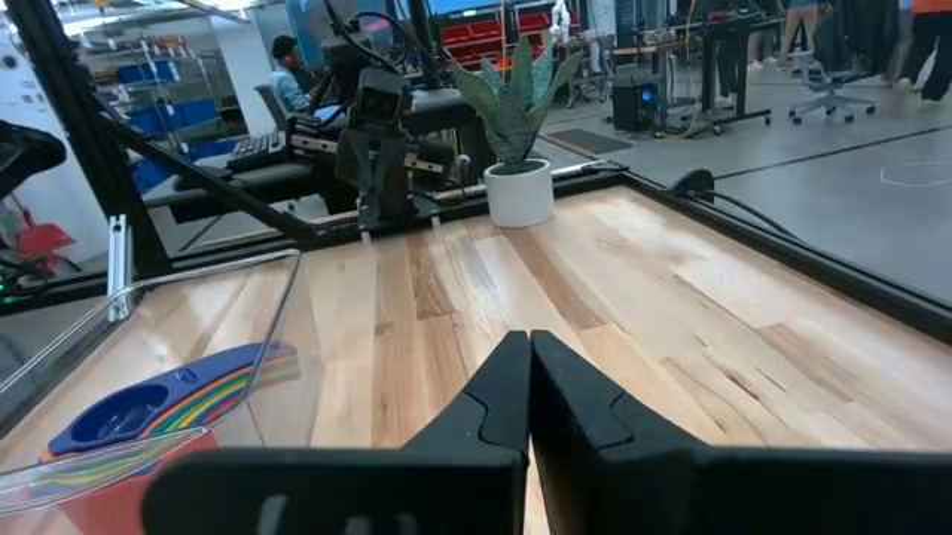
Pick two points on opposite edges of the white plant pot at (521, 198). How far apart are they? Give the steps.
Actual size ~ 9.1 cm
Edge pixels: (488, 198), (552, 190)
Size in the image = sqrt((552 - 488)**2 + (198 - 190)**2) = 64 px
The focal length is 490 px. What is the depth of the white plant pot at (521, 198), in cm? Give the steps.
Distance from the camera = focal length * actual size / size in the image = 490 * 9.1 / 64 = 69.7 cm
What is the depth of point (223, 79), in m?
4.47
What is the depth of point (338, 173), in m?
0.54
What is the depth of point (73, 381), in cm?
48.8
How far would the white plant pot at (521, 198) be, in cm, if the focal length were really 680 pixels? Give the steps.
Distance from the camera = focal length * actual size / size in the image = 680 * 9.1 / 64 = 96.7 cm
